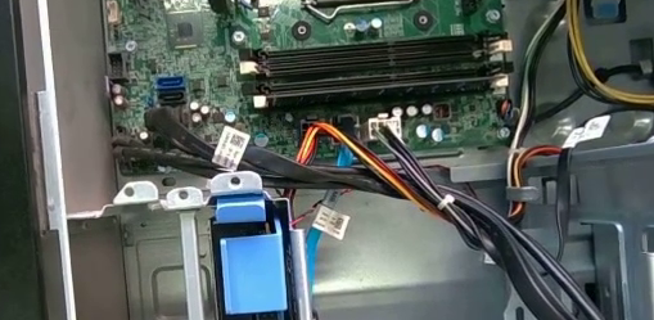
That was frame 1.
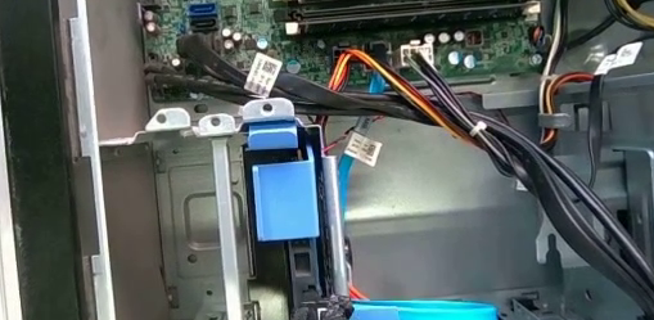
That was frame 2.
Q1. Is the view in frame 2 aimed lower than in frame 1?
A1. Yes.

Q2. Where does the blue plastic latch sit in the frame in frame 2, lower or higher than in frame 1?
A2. Higher.

